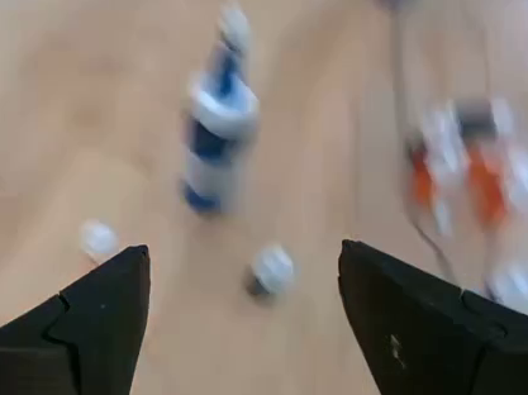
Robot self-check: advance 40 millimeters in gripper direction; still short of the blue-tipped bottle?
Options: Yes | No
Yes
